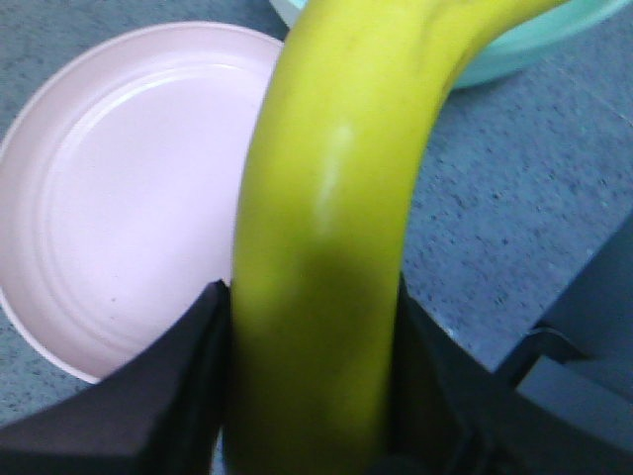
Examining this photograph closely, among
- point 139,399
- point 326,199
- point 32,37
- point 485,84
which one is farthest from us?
point 32,37

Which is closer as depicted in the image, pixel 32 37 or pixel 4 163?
pixel 4 163

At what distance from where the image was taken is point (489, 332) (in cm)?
25.2

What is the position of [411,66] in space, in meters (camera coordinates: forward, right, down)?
(0.099, 0.019, -0.030)

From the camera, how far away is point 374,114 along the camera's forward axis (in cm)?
9.6

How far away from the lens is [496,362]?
248 mm

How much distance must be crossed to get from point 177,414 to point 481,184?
0.230 m

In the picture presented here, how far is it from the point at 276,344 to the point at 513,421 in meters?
0.046

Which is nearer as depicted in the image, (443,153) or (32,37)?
(443,153)

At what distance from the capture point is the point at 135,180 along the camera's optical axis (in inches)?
10.80

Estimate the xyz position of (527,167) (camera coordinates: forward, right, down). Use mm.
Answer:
(271, 117, -27)

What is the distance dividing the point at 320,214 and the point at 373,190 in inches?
0.46

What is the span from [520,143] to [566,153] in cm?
2.5

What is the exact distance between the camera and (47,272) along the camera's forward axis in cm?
25.9

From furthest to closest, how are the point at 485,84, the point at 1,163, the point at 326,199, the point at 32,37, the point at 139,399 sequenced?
the point at 32,37, the point at 485,84, the point at 1,163, the point at 326,199, the point at 139,399

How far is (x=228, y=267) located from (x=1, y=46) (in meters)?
0.205

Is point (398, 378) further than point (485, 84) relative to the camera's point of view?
No

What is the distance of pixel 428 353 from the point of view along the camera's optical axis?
0.292 ft

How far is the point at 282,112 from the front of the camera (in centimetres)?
9.9

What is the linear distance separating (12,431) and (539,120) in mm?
283

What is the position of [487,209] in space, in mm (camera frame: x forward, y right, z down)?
(266, 93, -3)

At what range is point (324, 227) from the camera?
0.094 meters

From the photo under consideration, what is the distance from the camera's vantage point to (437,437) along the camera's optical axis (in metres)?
0.079
